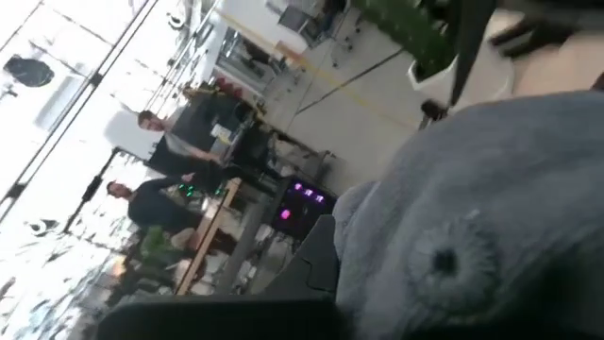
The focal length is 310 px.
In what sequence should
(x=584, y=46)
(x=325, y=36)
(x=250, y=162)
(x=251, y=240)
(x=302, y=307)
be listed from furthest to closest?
(x=325, y=36) > (x=250, y=162) > (x=251, y=240) > (x=584, y=46) > (x=302, y=307)

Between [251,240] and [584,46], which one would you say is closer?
[584,46]

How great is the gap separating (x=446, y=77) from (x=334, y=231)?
1.714ft

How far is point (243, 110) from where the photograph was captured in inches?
106.81

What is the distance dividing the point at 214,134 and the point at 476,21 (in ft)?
8.42

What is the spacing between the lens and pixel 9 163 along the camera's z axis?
2705mm

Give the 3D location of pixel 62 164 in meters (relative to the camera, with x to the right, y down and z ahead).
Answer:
(-2.317, -0.083, 2.898)

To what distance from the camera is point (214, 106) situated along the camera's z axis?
2.63 metres

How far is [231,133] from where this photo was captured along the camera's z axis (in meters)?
2.66

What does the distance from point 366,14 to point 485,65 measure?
22.0 cm

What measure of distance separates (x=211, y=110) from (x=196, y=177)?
64.5 centimetres

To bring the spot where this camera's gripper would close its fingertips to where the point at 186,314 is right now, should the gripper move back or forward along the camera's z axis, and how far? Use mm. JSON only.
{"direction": "back", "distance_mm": 75}

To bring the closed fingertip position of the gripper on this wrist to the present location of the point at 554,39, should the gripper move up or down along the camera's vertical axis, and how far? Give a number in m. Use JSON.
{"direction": "up", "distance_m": 0.249}

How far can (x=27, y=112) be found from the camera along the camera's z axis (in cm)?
274.7

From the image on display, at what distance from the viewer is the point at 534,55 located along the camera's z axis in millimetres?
543

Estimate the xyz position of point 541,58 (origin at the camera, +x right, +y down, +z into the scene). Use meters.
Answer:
(0.414, -0.202, 0.529)

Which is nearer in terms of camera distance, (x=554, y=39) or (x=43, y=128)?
(x=554, y=39)

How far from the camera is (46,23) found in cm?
282.4

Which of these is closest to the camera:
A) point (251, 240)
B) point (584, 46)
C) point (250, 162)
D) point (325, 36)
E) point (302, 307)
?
point (302, 307)

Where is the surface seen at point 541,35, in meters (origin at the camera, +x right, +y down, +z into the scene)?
(0.417, -0.243, 0.533)

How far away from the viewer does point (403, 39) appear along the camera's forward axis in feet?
1.73

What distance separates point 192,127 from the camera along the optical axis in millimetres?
2566

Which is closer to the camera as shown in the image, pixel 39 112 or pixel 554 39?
pixel 554 39

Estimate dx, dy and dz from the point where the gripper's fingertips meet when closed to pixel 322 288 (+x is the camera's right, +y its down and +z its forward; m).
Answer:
(-0.007, 0.003, -0.050)

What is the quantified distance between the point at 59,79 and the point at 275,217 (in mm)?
2437

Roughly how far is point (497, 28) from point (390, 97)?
222.8 cm

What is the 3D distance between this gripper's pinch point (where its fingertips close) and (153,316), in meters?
0.08
